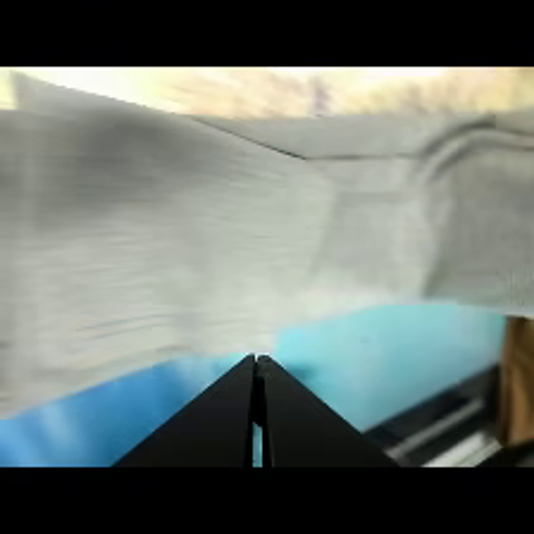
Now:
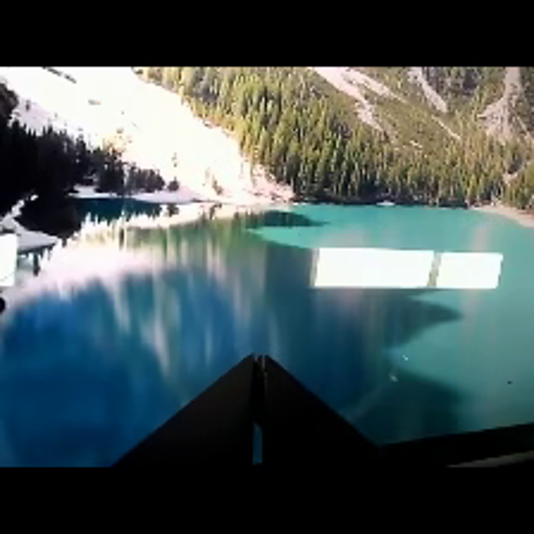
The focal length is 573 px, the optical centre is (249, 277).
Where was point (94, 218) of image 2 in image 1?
out of view
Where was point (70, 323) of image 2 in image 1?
out of view
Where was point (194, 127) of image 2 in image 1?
out of view
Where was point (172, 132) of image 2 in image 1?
out of view
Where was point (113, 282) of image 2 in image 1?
out of view
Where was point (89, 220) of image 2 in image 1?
out of view
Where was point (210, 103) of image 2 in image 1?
out of view
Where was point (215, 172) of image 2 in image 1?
out of view
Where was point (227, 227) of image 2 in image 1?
out of view
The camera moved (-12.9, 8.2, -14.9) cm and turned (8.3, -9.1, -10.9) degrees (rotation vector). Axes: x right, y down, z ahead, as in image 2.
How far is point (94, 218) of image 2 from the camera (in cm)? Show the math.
Same point in image 1: out of view, so can't triangulate
Depth ≈ 43.8 cm
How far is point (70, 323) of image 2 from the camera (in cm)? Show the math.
Same point in image 1: out of view, so can't triangulate
Depth ≈ 45.1 cm
